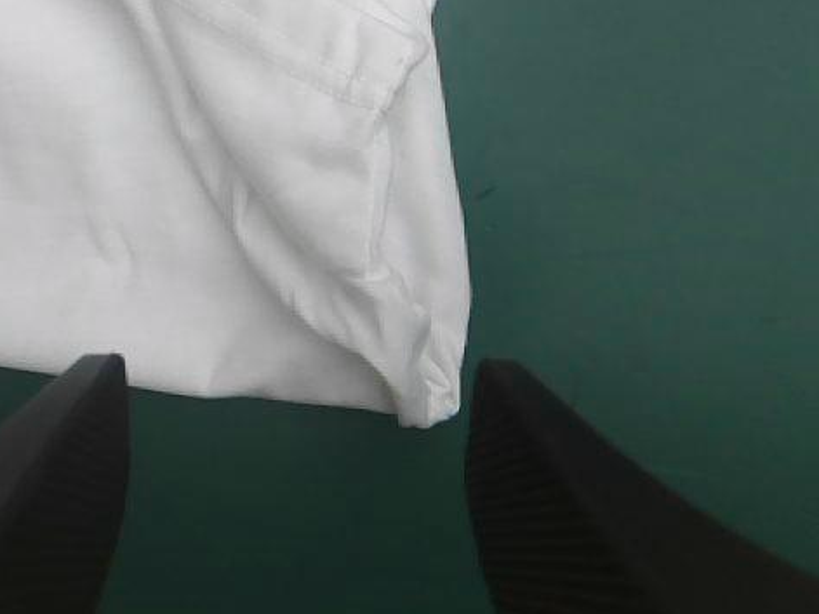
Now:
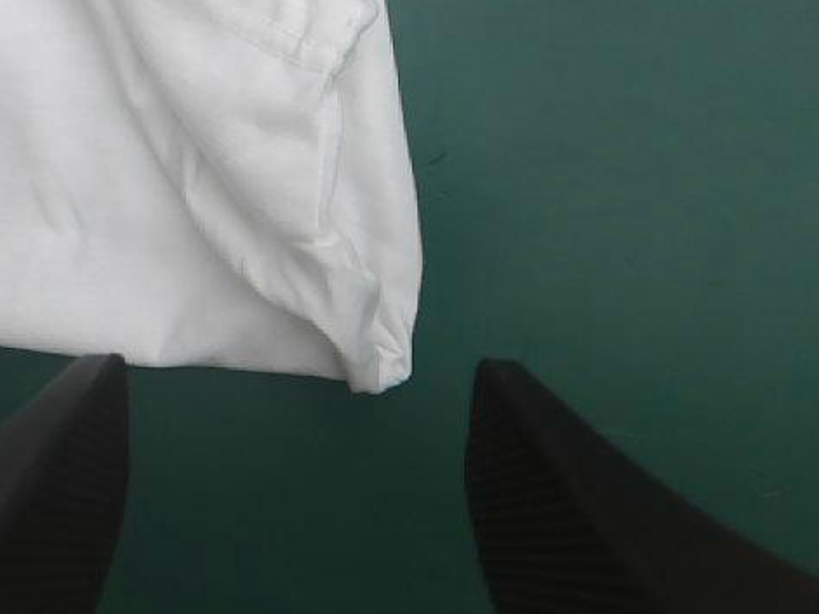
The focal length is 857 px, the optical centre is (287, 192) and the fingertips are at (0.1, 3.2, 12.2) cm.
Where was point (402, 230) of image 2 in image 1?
[451, 263]
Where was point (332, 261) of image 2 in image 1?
[383, 295]
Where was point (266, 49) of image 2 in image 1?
[318, 87]
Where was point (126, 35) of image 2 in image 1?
[179, 72]
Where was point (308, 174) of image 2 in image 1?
[359, 209]
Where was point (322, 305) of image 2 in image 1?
[372, 338]
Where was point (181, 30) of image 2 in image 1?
[235, 68]
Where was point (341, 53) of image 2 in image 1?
[391, 90]
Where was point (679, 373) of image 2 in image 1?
[731, 411]
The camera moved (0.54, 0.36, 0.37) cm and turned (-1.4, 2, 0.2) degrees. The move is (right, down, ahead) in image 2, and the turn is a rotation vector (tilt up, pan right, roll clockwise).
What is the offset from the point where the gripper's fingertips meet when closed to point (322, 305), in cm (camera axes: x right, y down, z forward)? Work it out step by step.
In image 1: (372, 338)
Lens distortion: small
Without the rotation = (372, 338) rotated by (1.4, -2, -0.2) degrees = (342, 316)
Shift in x = 342 − 322 = 20 px
Pixels from centre = 342 − 287 = 55 px
Depth = (focal length × move right − pixels from centre × move ahead) ÷ shift = (857 × 0.54 − 55 × 0.37) ÷ 20 = (462.78 − 20.35) ÷ 20 = 442.43 ÷ 20 = 22.1 cm
Right of the camera = (x − centre x) × depth ÷ focal length = (322 − 287) × 22.1 ÷ 857 = 0.9 cm
Down from the camera = (y − centre y) × depth ÷ focal length = (305 − 192) × 22.1 ÷ 857 = 2.9 cm
Offset = (right, down, depth) − fingertips = (0.9, 2.9, 22.1) − (0.1, 3.2, 12.2) = (0.8, -0.3, 9.9) cm
Between the fingers? no
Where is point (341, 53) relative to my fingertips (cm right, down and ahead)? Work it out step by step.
In image 1: (391, 90)
Lens distortion: small
Without the rotation = (391, 90) rotated by (1.4, -2, -0.2) degrees = (361, 69)
Shift in x = 361 − 341 = 20 px
Pixels from centre = 361 − 287 = 74 px
Depth = (focal length × move right − pixels from centre × move ahead) ÷ shift = (857 × 0.54 − 74 × 0.37) ÷ 20 = (462.78 − 27.38) ÷ 20 = 435.4 ÷ 20 = 21.8 cm
Right of the camera = (x − centre x) × depth ÷ focal length = (341 − 287) × 21.8 ÷ 857 = 1.4 cm
Down from the camera = (y − centre y) × depth ÷ focal length = (53 − 192) × 21.8 ÷ 857 = -3.5 cm
Offset = (right, down, depth) − fingertips = (1.4, -3.5, 21.8) − (0.1, 3.2, 12.2) = (1.3, -6.7, 9.6) cm
Between the fingers? no
